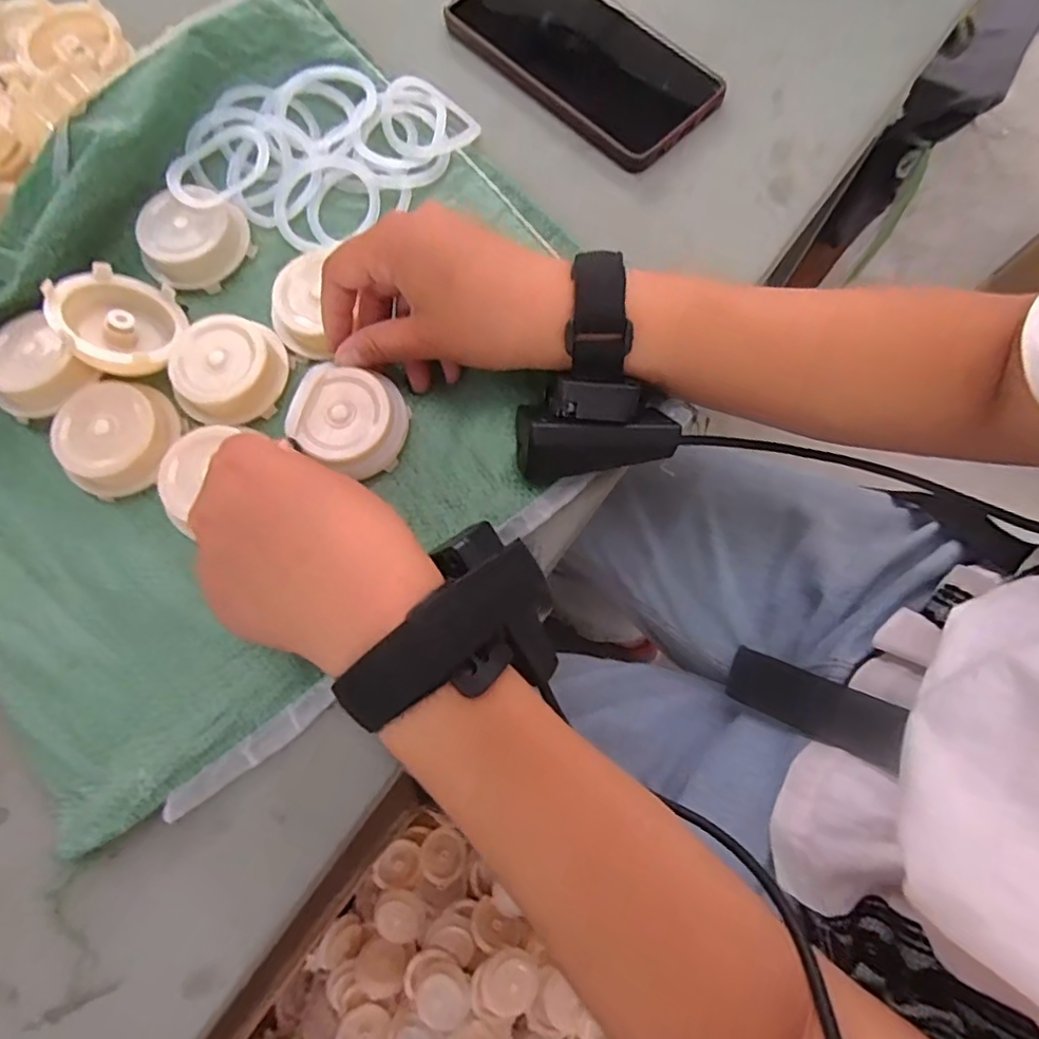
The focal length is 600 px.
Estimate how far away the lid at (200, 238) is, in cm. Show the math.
Edges: (135, 238), (251, 238)
Actual size ~ 6.1 cm
Size in pixels = 251 - 135 = 116 px
Depth = focal length * actual size / size in pixels = 600 * 6.1 / 116 = 31.6 cm
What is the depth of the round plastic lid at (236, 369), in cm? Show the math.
Edges: (167, 369), (290, 369)
Actual size ~ 6.2 cm
Size in pixels = 290 - 167 = 123 px
Depth = focal length * actual size / size in pixels = 600 * 6.2 / 123 = 30.2 cm
